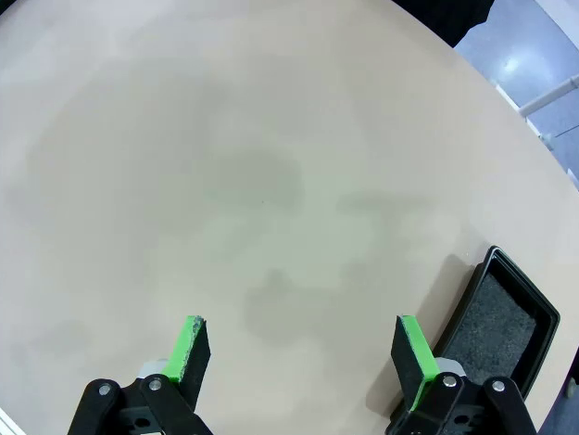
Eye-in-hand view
Where along the depth axis is pixel <205, 95>, counting from the camera?
Answer:
0.264 meters
Where along the depth axis is pixel <566, 126>, counting from the camera?
Answer:
1.218 meters
Where along the depth axis is the black tray located at <500, 321>, counting from the camera?
Answer:
0.261 meters
Where along the depth axis is pixel <193, 241>, counting from the camera?
Answer:
0.243 meters
Where along the depth axis is pixel <202, 125>, counting from the camera?
Answer:
0.260 meters
Where along the depth axis is pixel <554, 208>, counting from the camera?
Answer:
0.310 meters
Figure out whether pixel <361, 54> or pixel <44, 384> is nearer the camera.
Answer:
pixel <44, 384>
